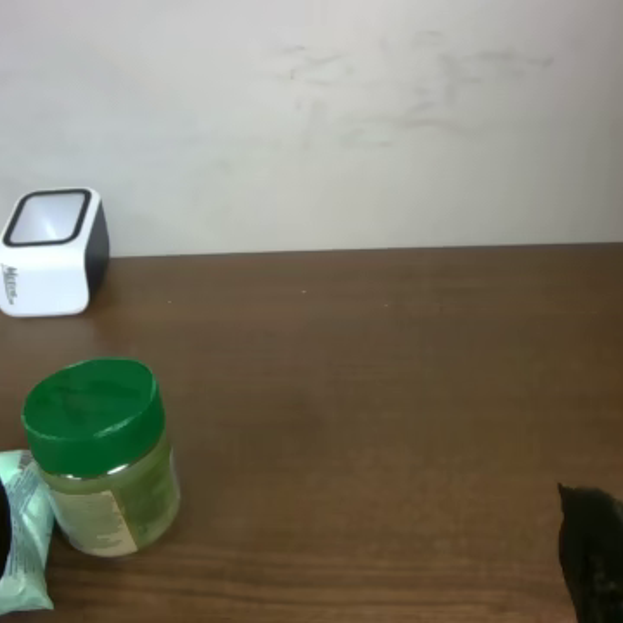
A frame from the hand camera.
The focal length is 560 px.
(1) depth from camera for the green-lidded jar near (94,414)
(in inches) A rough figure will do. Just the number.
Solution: 10
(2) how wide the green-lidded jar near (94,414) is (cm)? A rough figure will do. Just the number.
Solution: 6
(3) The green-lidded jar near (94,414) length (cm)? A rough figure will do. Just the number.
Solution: 10
